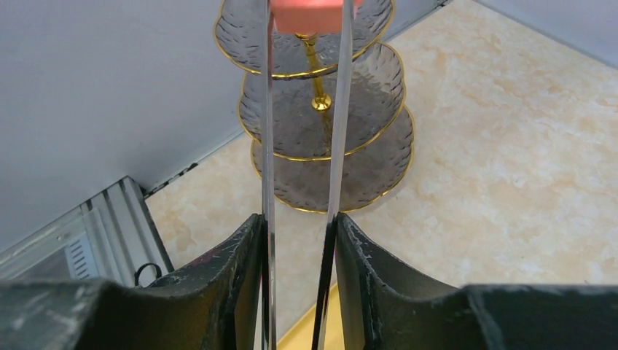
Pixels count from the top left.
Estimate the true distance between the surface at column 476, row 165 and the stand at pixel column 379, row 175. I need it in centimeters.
13.6 centimeters.
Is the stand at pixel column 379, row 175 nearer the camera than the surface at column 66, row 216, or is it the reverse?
The stand at pixel column 379, row 175.
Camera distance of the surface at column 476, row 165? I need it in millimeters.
438 millimeters.
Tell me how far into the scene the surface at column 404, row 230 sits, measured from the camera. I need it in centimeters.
41.2 centimeters.
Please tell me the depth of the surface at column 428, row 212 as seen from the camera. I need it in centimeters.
41.7 centimeters.
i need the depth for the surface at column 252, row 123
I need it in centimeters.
36.5 centimeters.
